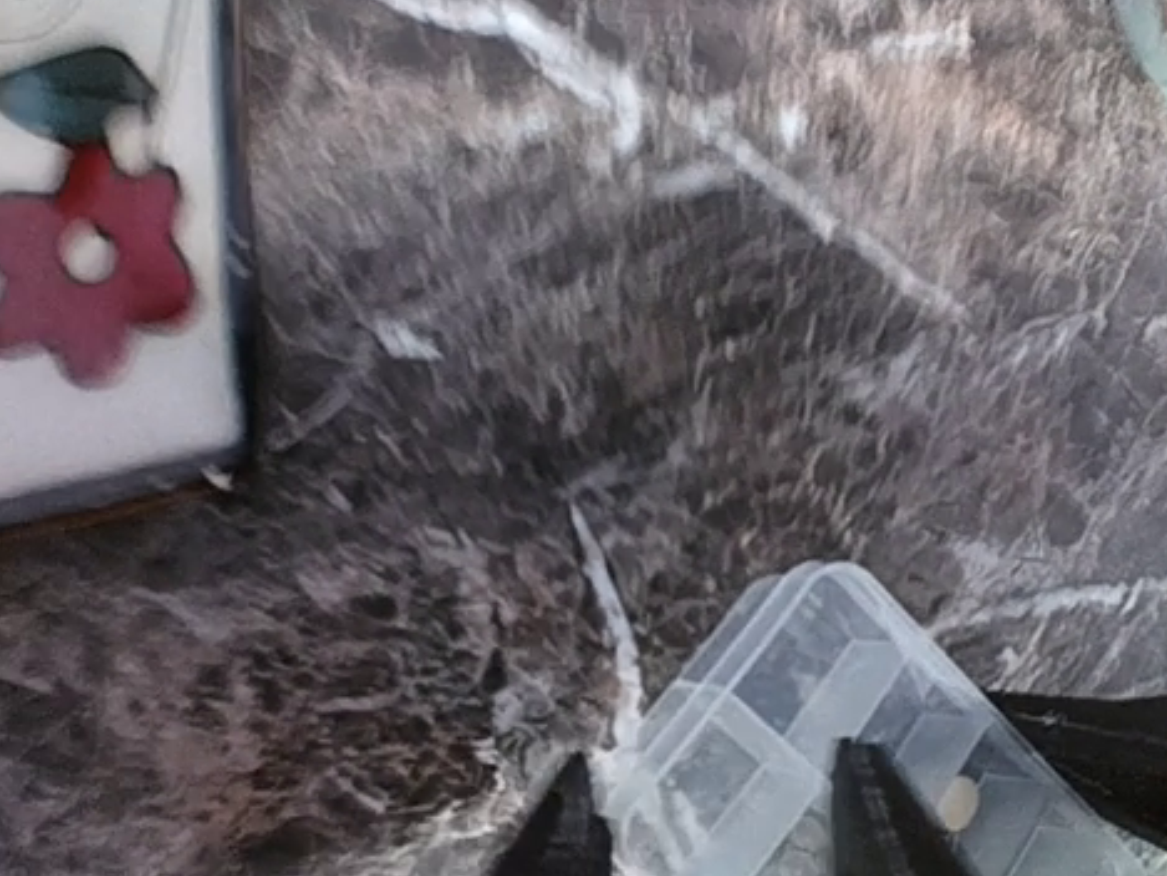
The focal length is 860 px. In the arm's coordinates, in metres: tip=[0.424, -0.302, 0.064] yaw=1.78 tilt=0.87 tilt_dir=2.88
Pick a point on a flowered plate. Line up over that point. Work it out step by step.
Flowered plate: at (88, 192)
Going straight down, the gripper lands at: (589, 735)
Gap right in the picture ~ -0.091 m
Gap up in the picture ~ 0.078 m
Picture right, in the arm's axes = (cos(yaw), sin(yaw)) = (cos(1.78), sin(1.78)) = (-0.208, 0.978)
Picture up, in the arm's axes = (-sin(yaw), cos(yaw)) = (-0.978, -0.208)
Move = gap right * picture right + gap up * picture up = -0.091 * (-0.208, 0.978) + 0.078 * (-0.978, -0.208) = (-0.057, -0.105) m
Goal = tip + move = (0.424, -0.302) + (-0.057, -0.105) = (0.367, -0.407) m
Distance to move = sqrt((-0.057)**2 + (-0.105)**2) = 0.119 m
Lined up already (within 0.02 m)? 0.119 >= 0.02, so no
